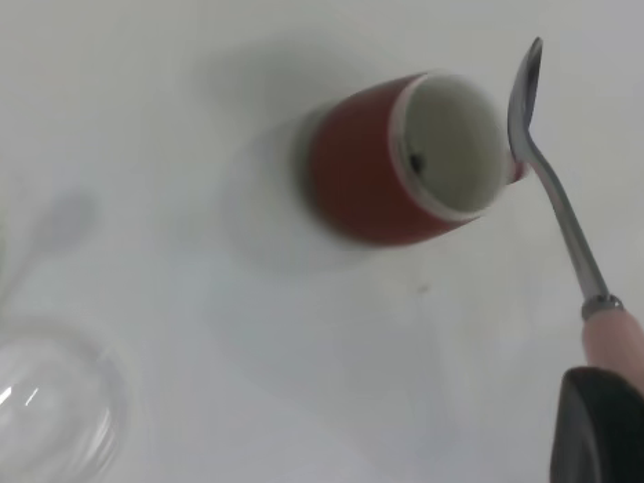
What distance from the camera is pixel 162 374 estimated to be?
426 mm

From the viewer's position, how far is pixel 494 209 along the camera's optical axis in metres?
0.564

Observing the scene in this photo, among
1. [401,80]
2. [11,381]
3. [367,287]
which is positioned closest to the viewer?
[11,381]

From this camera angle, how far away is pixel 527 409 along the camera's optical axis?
21.88 inches

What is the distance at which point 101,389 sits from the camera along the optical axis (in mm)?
409

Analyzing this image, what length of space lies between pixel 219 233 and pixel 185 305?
4.4cm

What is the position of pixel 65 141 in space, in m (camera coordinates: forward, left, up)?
(0.419, 0.127, 0.049)

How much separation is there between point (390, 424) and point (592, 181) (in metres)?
0.255

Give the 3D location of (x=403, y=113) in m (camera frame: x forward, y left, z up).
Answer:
(0.420, -0.041, 0.064)

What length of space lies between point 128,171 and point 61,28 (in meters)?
0.078

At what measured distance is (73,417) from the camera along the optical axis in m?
0.401

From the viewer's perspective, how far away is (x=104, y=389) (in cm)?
40.9

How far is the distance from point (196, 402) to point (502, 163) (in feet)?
0.672

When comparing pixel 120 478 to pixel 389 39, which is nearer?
pixel 120 478

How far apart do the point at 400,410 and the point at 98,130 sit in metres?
0.234

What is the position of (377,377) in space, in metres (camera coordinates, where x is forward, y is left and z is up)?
(0.494, -0.032, -0.080)

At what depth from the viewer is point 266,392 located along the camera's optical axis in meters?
0.455

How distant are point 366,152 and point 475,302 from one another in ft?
0.546

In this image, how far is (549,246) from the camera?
23.17 inches

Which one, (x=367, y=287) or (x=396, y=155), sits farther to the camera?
(x=367, y=287)

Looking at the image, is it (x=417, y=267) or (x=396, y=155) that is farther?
(x=417, y=267)

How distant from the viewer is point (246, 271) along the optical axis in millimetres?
459

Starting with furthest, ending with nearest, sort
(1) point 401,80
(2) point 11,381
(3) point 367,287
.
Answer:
(3) point 367,287, (1) point 401,80, (2) point 11,381
